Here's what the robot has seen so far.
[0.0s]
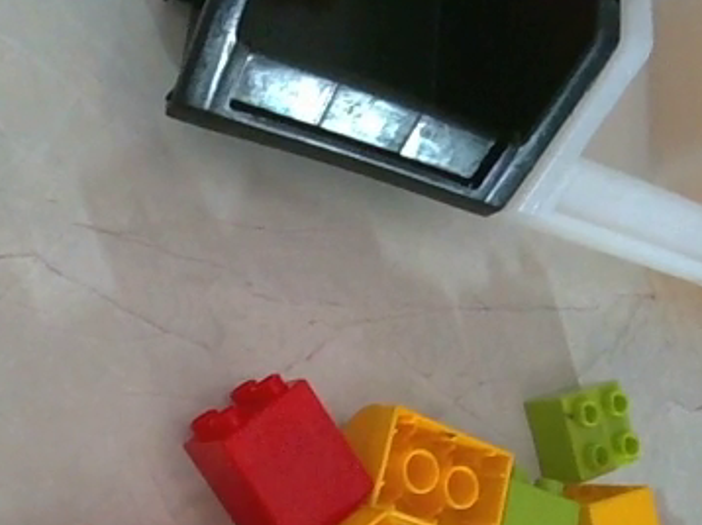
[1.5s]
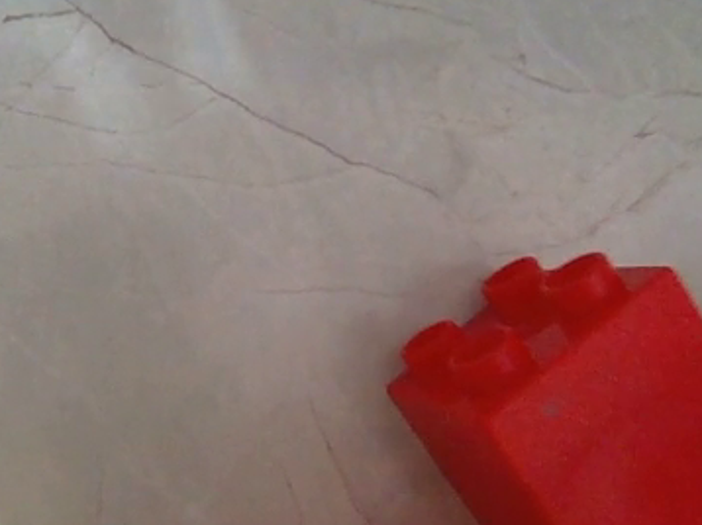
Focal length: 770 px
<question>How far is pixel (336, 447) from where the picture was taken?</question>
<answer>~11.7 centimeters</answer>
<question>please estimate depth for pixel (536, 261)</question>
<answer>~11.8 centimeters</answer>
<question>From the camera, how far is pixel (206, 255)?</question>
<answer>~11.1 centimeters</answer>
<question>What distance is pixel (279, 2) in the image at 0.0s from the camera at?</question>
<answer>~27.6 centimeters</answer>
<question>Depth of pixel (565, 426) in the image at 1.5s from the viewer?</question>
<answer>~9.4 centimeters</answer>
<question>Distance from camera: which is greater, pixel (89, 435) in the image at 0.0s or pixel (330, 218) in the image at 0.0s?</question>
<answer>pixel (330, 218) in the image at 0.0s</answer>
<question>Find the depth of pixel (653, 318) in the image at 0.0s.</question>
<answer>~34.9 centimeters</answer>
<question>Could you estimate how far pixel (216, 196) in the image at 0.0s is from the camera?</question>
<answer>~25.0 centimeters</answer>
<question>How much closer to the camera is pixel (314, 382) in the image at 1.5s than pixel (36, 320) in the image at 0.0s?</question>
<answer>9.3 centimeters</answer>
